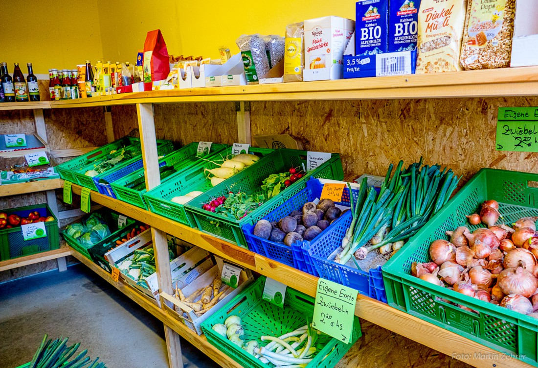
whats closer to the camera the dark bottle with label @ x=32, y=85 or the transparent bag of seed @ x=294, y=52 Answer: The nearer one is the transparent bag of seed.
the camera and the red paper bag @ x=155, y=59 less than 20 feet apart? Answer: Yes.
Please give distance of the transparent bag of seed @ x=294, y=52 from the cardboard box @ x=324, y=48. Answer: Roughly 0.4 feet in a straight line.
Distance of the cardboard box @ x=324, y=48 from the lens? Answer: The camera is 4.2 feet from the cardboard box @ x=324, y=48.
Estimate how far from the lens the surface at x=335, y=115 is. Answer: 6.2 feet, roughly.
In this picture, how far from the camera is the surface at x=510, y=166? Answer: The depth is 4.9 feet.
